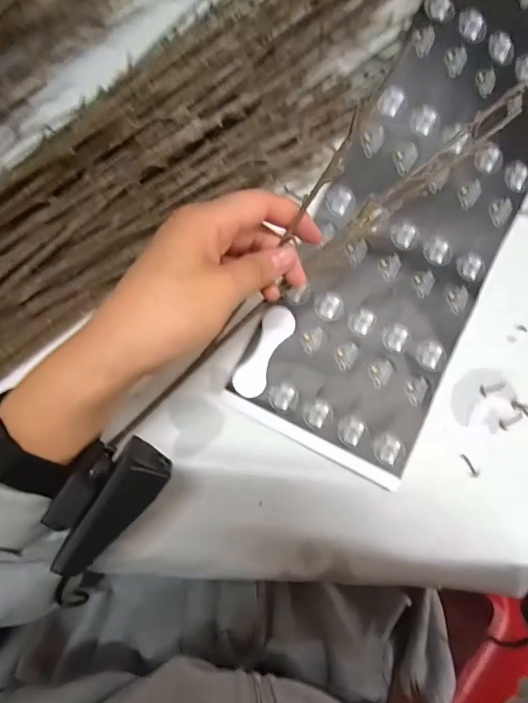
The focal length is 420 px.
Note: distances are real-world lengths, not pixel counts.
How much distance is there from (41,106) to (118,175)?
0.426ft

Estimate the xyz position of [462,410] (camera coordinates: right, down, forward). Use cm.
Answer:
(15.3, 4.6, 31.9)

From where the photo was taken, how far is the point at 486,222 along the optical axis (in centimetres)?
33.2

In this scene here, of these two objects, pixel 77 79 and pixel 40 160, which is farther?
pixel 77 79

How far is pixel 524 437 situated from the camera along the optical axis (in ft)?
1.02

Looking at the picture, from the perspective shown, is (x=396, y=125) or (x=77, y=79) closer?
(x=396, y=125)

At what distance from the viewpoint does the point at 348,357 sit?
0.32 meters

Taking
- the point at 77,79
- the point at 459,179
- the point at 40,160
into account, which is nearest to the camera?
the point at 40,160

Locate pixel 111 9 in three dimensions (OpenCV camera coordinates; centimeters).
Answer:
(-13.1, -29.4, 35.7)

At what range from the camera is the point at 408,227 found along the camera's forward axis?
334 mm

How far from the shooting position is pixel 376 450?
1.024 feet

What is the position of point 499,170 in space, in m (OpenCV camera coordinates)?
(0.185, -0.142, 0.327)

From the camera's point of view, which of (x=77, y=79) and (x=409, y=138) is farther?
(x=77, y=79)

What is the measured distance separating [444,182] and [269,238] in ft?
0.56

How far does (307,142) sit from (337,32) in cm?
12.0

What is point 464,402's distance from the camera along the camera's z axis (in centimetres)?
32.0

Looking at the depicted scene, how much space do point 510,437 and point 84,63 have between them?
47.4 cm

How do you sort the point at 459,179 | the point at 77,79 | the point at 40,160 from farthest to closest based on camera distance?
the point at 77,79
the point at 459,179
the point at 40,160

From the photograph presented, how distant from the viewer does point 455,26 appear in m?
0.31

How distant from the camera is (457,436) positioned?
31.6cm

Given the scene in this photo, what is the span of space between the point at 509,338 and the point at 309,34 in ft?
0.98

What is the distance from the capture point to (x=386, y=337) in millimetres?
324

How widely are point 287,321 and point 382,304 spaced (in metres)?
0.08
